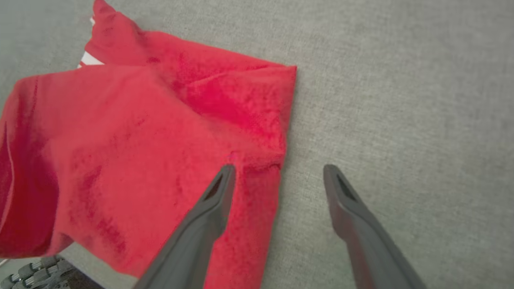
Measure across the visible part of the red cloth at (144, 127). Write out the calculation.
Actual span ≈ 17.6 cm
Edges: (111, 265), (168, 34)
Span in the image = √((168 − 111)² + (265 − 34)²) = 238 px
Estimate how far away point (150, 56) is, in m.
0.18
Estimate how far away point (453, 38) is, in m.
0.16
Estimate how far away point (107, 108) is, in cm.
15.3
